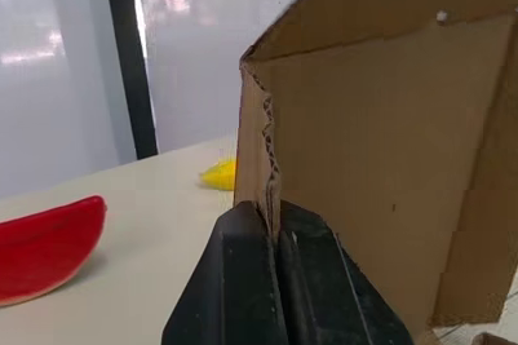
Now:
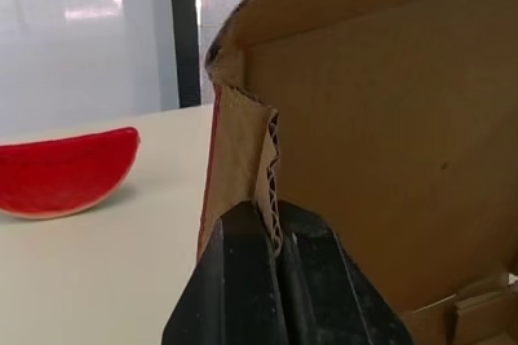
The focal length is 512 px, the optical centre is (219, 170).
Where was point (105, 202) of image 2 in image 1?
[75, 277]
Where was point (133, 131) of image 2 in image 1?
[99, 199]
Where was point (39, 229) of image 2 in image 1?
[6, 316]
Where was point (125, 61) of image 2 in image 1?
[72, 104]
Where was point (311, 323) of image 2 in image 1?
on the gripper
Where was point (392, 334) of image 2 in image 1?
on the gripper
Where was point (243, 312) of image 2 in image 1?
on the gripper
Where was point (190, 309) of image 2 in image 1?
on the gripper
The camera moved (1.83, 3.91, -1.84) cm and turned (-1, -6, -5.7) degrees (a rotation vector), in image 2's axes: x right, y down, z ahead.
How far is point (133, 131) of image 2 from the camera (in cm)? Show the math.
In image 1: (99, 199)
Lens distortion: small
With the camera's turn undone = (99, 199) rotated by (1, 6, 5.7) degrees = (153, 180)
Shift in y = 180 − 131 = 49 px
Pixels from centre = 180 − 170 = 10 px
Depth = (focal length × move down − pixels from centre × move ahead) / shift = (512 × 3.91 − 10 × (-1.84)) / 49 = (2001.92 − (-18.4)) / 49 = 2020.32 / 49 = 41.2 cm
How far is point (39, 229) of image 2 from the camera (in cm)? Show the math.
In image 1: (6, 316)
Lens distortion: small
With the camera's turn undone = (6, 316) rotated by (1, 6, 5.7) degrees = (55, 283)
Shift in y = 283 − 229 = 54 px
Pixels from centre = 283 − 170 = 113 px
Depth = (focal length × move down − pixels from centre × move ahead) / shift = (512 × 3.91 − 113 × (-1.84)) / 54 = (2001.92 − (-207.92)) / 54 = 2209.84 / 54 = 40.9 cm
